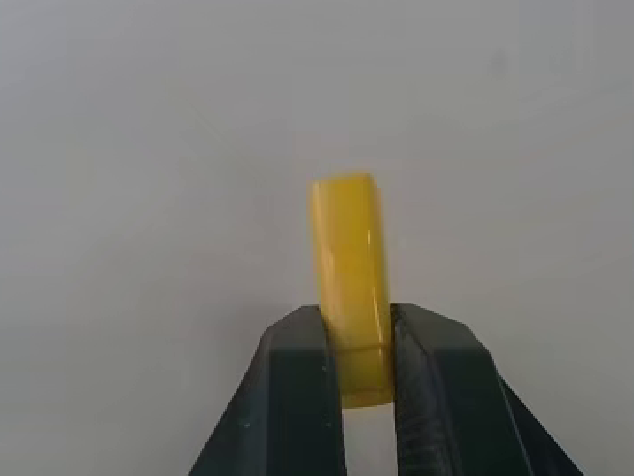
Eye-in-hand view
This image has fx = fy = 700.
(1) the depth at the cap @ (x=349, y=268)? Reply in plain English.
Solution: From the lens, the cap @ (x=349, y=268) is about 94 millimetres away.
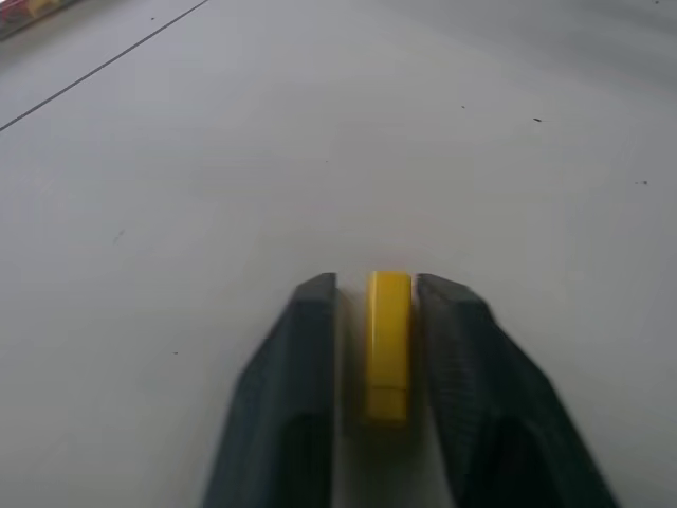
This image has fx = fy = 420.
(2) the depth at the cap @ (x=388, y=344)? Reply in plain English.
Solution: From the lens, the cap @ (x=388, y=344) is about 88 millimetres away.
